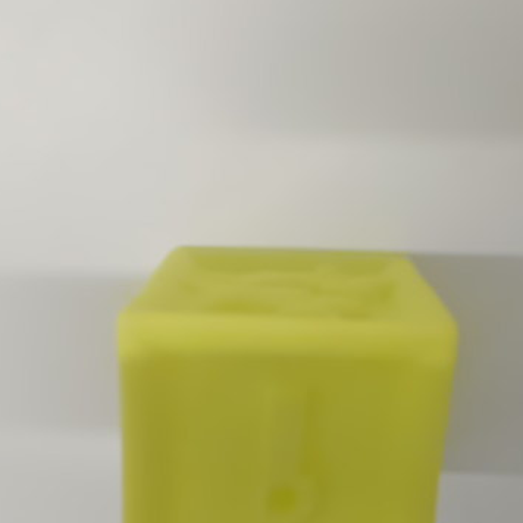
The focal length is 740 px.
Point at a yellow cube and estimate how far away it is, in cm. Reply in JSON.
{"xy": [287, 375], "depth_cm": 11.7}
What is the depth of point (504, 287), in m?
0.164
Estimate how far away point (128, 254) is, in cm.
16.5
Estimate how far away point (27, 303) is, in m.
0.168
